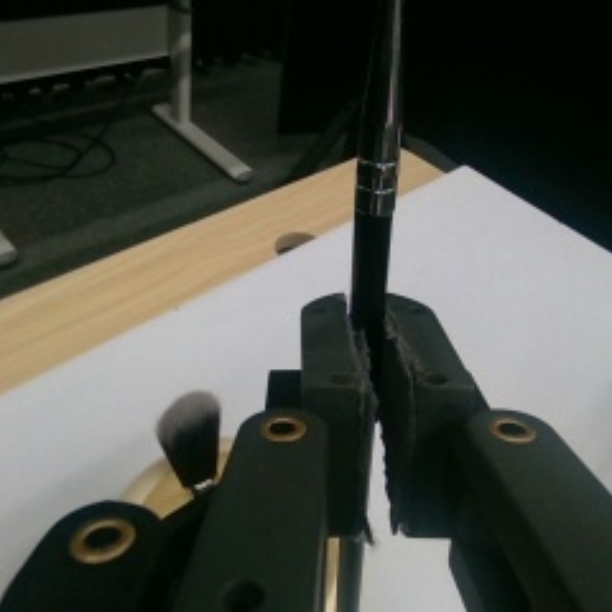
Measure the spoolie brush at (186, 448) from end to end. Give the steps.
True span: about 3.6 cm
Edge pixels: (185, 485), (190, 393)
Apparent span = sqrt((190 - 185)^2 + (485 - 393)^2) = 92 px
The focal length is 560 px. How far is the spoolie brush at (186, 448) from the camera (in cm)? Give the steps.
Distance from the camera = focal length * true span / apparent span = 560 * 3.6 / 92 = 21.9 cm
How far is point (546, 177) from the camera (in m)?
0.788
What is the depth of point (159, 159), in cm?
178.4
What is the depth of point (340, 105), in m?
1.687
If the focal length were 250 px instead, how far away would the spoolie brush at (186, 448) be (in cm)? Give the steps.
Distance from the camera = focal length * true span / apparent span = 250 * 3.6 / 92 = 9.8 cm
